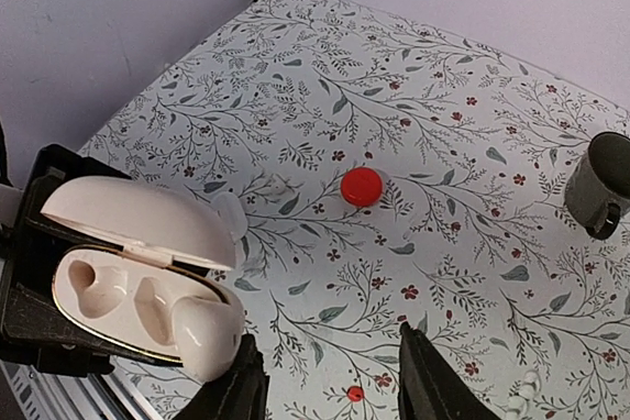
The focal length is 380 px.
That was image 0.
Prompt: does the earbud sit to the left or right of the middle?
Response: left

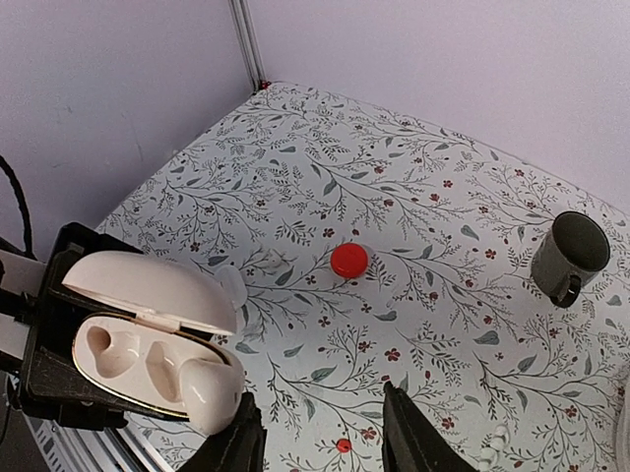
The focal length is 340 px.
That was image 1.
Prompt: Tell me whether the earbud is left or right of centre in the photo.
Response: left

